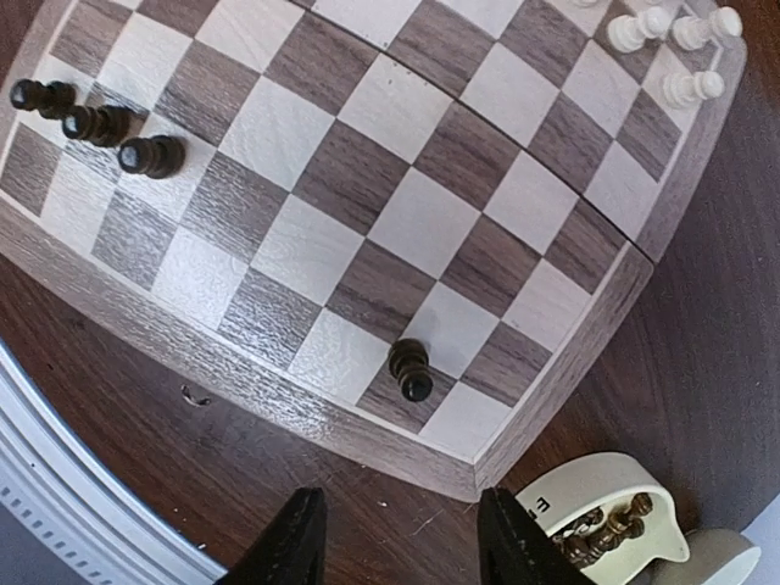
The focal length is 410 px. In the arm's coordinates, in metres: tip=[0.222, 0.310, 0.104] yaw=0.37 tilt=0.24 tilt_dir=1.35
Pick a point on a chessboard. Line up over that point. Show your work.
Chessboard: at (456, 176)
Spot straight below the gripper: (378, 391)
Error right in the picture ≈ 0.030 m
Error up in the picture ≈ 0.082 m
Picture right, in the arm's axes = (cos(yaw), sin(yaw)) = (cos(0.37), sin(0.37)) = (0.932, 0.362)
Picture up, in the arm's axes = (-sin(yaw), cos(yaw)) = (-0.362, 0.932)
Move = error right · picture right + error up · picture up = 0.030 · (0.932, 0.362) + 0.082 · (-0.362, 0.932) = (-0.002, 0.087) m
New position = tip + move = (0.222, 0.310) + (-0.002, 0.087) = (0.220, 0.397) m
Length of the move = √((-0.002)² + 0.087²) = 0.087 m
Lined up already (within 0.02 m)? 0.087 ≥ 0.02, so no
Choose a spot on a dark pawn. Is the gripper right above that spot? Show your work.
Dark pawn: at (155, 157)
Spot straight below the gripper: (378, 391)
Error right in the picture ≈ -0.069 m
Error up in the picture ≈ 0.091 m
Picture right, in the arm's axes = (cos(yaw), sin(yaw)) = (cos(0.37), sin(0.37)) = (0.932, 0.362)
Picture up, in the arm's axes = (-sin(yaw), cos(yaw)) = (-0.362, 0.932)
Move = error right · picture right + error up · picture up = -0.069 · (0.932, 0.362) + 0.091 · (-0.362, 0.932) = (-0.097, 0.060) m
New position = tip + move = (0.222, 0.310) + (-0.097, 0.060) = (0.125, 0.370) m
Length of the move = √((-0.097)² + 0.060²) = 0.114 m
Lined up (within 0.02 m)? 0.114 ≥ 0.02, so no
